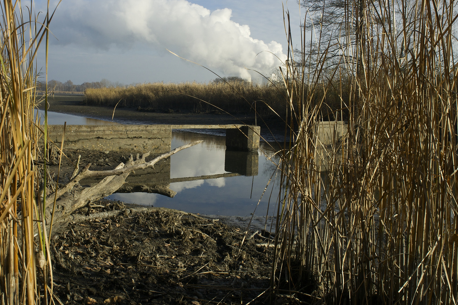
Looking through the camera, the driftwood log at (97, 190) is about 15.7 ft away.
The spot at (441, 146) lies at roughly 8.9 ft from the camera.
The distance separating the driftwood log at (97, 190) and the spot at (381, 157) is roughly 9.4 ft.
As the crow flies, the spot at (437, 252) to the spot at (432, 191) is 1.2 ft.
The z-distance from the camera to the spot at (432, 191) is 8.8 ft.
